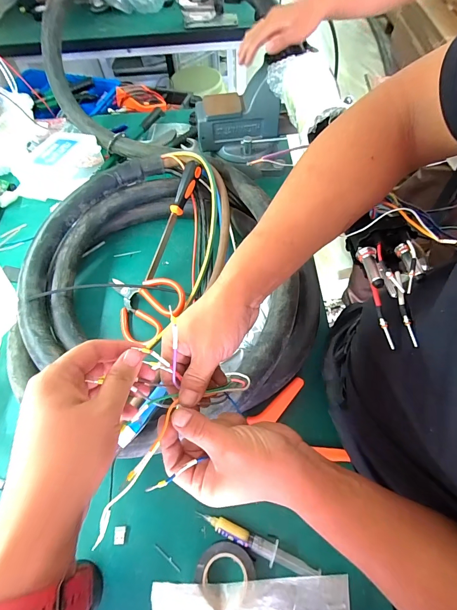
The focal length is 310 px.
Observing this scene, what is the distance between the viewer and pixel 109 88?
3.745 feet

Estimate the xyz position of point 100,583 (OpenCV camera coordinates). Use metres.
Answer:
(-0.162, 0.351, 0.389)

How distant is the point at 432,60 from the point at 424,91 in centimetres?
2.2

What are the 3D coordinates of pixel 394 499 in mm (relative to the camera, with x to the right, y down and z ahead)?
(137, 161, 254)

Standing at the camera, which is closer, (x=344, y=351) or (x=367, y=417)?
(x=367, y=417)

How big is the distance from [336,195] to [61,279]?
46.6cm

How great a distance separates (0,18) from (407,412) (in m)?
1.944

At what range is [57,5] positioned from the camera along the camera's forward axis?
2.293 ft

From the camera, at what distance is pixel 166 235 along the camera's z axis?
595 mm

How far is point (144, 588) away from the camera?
0.380 m

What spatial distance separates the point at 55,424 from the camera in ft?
0.661

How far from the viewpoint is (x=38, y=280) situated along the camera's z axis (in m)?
0.519

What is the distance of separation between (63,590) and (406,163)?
1.223ft

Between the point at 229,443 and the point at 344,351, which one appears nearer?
the point at 229,443

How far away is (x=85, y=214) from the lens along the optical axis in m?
0.579

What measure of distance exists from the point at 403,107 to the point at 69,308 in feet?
1.692

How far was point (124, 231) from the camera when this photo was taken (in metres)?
0.652

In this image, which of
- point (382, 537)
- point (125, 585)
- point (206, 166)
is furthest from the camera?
point (206, 166)

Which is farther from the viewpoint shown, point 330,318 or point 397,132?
point 330,318

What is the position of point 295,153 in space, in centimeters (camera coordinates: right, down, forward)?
(16.5, -37.4, 76.2)

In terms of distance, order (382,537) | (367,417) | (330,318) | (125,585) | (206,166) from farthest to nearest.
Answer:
(330,318)
(206,166)
(125,585)
(367,417)
(382,537)

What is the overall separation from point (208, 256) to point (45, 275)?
0.938ft

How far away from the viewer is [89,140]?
73.8 centimetres
